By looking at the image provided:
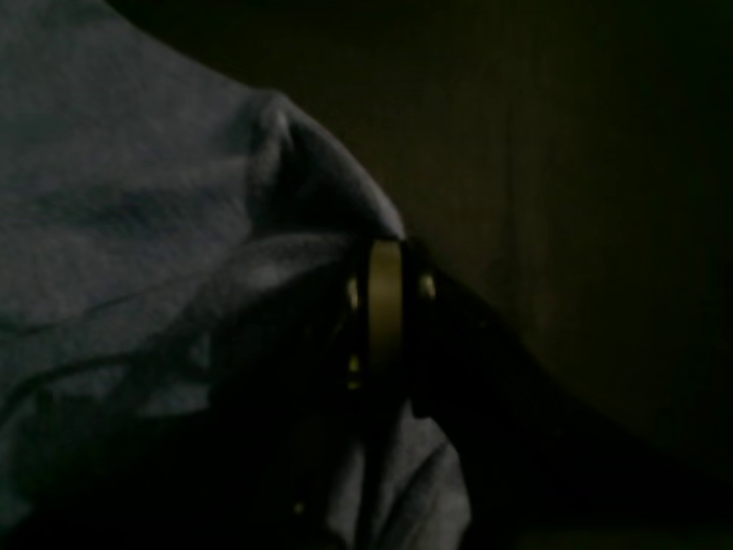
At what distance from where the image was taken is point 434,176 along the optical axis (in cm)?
19.2

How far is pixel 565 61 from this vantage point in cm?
23.0

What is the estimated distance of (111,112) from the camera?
15.1cm

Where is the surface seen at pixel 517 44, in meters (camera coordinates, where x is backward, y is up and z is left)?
(-0.222, 0.125, -0.082)

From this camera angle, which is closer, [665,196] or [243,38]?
[243,38]

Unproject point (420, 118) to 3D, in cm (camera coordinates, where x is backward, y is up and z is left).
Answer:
(-19.5, 7.3, -2.6)

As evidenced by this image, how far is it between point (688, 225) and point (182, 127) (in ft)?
0.913

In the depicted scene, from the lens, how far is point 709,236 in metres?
0.247

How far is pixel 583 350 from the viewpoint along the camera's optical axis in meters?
0.201

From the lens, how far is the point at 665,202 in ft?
0.783

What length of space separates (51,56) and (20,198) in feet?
0.171

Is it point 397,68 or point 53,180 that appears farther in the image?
point 397,68

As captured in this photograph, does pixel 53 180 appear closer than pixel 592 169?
Yes

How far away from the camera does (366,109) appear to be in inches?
7.30

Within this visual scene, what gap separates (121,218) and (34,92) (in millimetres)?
53

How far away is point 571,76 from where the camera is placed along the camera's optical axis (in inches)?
9.05

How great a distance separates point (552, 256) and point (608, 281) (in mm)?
39

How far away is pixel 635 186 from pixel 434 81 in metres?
0.134

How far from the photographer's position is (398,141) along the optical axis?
7.43 inches

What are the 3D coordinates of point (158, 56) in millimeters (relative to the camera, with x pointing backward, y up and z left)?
(-158, 80, 76)

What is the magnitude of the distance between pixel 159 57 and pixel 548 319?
0.197m
